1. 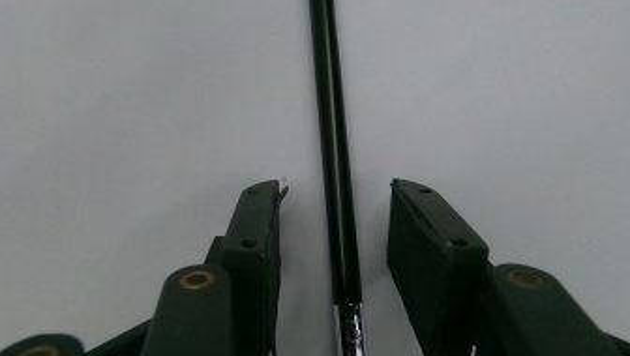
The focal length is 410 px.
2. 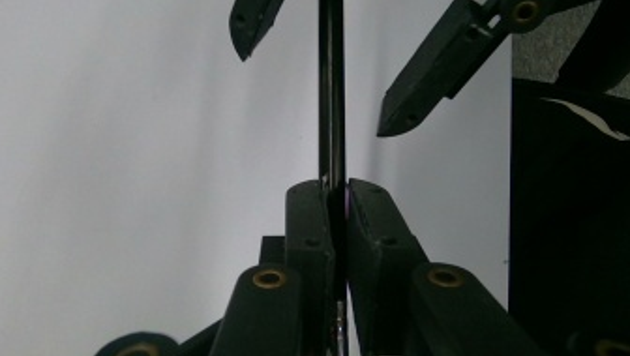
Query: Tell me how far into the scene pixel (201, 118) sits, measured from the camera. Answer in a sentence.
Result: It's 22.5 centimetres away.
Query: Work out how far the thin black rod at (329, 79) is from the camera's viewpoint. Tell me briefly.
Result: 9.6 centimetres from the camera.
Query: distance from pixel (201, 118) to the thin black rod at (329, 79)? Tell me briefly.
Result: Looks like 14.5 centimetres.
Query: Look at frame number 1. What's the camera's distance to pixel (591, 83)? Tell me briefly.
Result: Close to 12.4 centimetres.
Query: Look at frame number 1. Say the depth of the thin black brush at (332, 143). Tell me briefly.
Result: Looks like 11.5 centimetres.
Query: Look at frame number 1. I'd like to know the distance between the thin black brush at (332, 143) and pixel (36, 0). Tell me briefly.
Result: ~10.3 centimetres
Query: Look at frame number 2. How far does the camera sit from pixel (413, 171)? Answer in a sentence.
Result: The camera is 21.7 centimetres from pixel (413, 171).
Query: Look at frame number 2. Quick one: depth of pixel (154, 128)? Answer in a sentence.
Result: Its depth is about 22.3 centimetres.
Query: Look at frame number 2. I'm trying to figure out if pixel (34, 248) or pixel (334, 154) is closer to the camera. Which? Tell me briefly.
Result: Pixel (334, 154), it seems.
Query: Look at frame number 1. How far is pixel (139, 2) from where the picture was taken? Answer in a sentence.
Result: I'd estimate 12.4 centimetres.
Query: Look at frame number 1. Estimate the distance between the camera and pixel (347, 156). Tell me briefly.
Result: About 11.5 centimetres from the camera.
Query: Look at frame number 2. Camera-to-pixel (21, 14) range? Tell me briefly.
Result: 24.5 centimetres from the camera.
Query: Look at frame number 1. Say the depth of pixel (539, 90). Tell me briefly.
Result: Looks like 12.3 centimetres.
